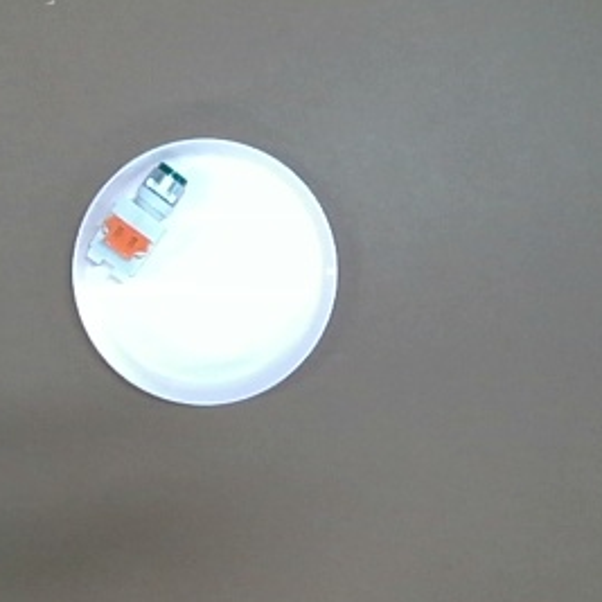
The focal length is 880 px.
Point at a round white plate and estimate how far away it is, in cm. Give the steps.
Location: (224, 307)
Edges: (73, 272), (337, 272)
Size in pixels = 337 − 73 = 264 px
Real size ≈ 18.6 cm
Distance = focal length × real size / size in pixels = 880 × 18.6 / 264 = 62.0 cm
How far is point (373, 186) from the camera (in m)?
0.617
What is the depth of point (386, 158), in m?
0.615
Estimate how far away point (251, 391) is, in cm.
62.3
